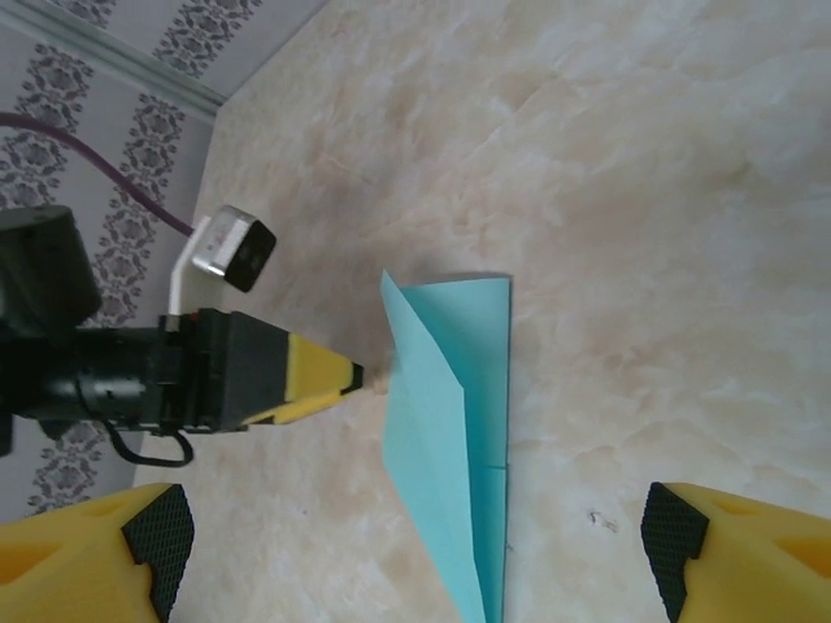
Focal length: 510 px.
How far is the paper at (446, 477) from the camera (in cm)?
28.5
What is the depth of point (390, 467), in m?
0.316
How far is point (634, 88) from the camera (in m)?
0.251
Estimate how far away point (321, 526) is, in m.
0.355
